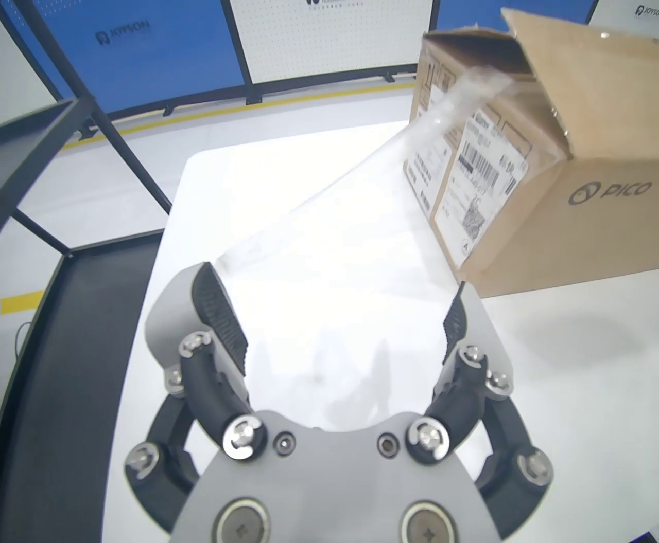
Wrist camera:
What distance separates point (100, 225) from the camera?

1.241m

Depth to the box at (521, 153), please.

0.156m

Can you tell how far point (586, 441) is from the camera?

0.172m

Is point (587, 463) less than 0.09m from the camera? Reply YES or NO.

NO

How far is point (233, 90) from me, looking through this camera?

1.850m

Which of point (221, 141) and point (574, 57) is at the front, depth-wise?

point (574, 57)

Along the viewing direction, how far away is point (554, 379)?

0.201m

